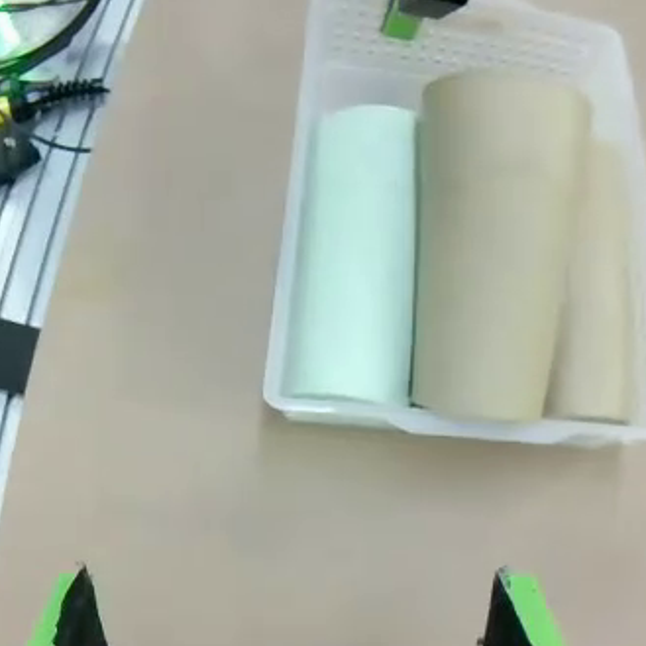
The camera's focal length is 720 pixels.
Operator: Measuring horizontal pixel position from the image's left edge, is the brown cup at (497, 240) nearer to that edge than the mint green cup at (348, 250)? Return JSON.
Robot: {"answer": "no"}
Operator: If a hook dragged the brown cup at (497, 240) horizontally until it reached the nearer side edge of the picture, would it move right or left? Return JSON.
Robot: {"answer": "right"}
